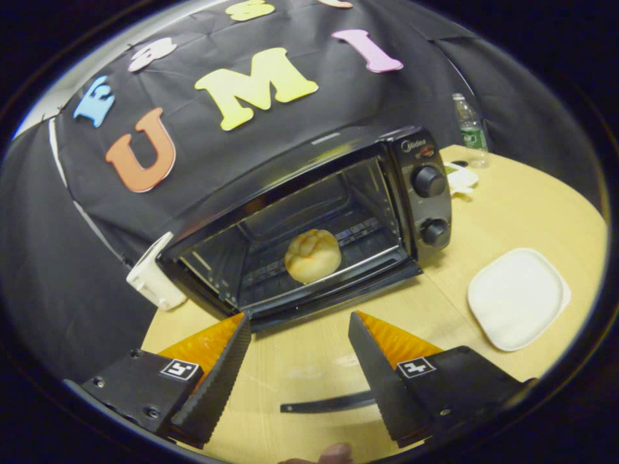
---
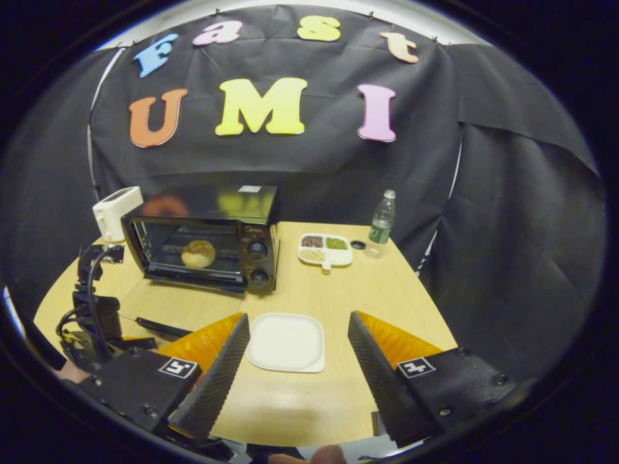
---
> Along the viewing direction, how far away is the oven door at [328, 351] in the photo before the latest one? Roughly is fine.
226 mm
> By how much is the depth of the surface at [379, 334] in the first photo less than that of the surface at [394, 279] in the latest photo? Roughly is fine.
408 mm
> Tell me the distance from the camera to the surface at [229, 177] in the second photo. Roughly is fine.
754 mm
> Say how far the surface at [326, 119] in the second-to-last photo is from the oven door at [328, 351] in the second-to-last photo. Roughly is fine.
674 mm
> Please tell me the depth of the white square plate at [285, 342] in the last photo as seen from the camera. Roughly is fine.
331 mm
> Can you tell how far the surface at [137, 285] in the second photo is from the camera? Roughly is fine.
385 mm
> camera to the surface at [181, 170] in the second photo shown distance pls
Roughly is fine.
708 mm
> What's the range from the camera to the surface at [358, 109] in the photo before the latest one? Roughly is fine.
551 mm
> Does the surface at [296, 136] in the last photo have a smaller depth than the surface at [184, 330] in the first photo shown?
No
